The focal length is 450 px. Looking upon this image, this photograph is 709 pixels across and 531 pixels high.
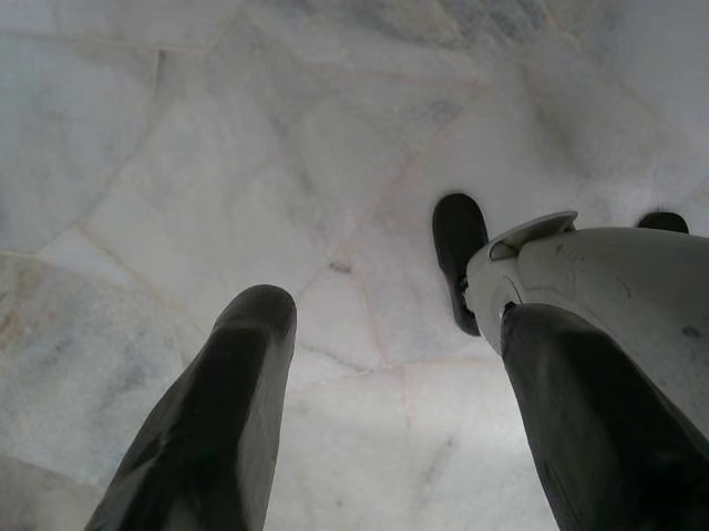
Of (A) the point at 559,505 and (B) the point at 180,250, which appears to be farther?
(B) the point at 180,250

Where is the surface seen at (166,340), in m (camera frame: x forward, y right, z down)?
(0.666, -0.284, 0.113)

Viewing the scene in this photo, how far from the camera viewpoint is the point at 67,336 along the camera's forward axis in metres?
0.673

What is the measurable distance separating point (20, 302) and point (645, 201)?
90.9 cm

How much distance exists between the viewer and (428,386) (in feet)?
2.131

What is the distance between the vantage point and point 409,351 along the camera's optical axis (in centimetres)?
64.5

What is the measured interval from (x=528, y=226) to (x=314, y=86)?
0.414 m

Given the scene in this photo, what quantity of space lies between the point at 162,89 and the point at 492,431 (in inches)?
26.71

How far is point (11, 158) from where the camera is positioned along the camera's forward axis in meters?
0.651

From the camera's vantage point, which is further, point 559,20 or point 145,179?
point 145,179

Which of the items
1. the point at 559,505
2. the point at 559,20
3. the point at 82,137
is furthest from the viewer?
the point at 82,137

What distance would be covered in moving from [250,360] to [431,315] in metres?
0.585

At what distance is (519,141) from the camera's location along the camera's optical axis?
1.983 ft

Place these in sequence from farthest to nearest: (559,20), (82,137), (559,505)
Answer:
1. (82,137)
2. (559,20)
3. (559,505)

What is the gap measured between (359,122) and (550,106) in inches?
10.05

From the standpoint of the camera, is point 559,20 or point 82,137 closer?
point 559,20

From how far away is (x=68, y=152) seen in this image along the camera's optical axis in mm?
644

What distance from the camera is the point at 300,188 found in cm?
62.8

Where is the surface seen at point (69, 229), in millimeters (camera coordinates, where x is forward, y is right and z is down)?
(655, -424, -51)

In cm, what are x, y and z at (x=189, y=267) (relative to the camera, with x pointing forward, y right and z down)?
(65.1, -24.4, 0.4)

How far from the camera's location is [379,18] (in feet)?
1.955

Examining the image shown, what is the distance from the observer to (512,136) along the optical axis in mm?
604

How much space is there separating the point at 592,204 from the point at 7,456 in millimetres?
947
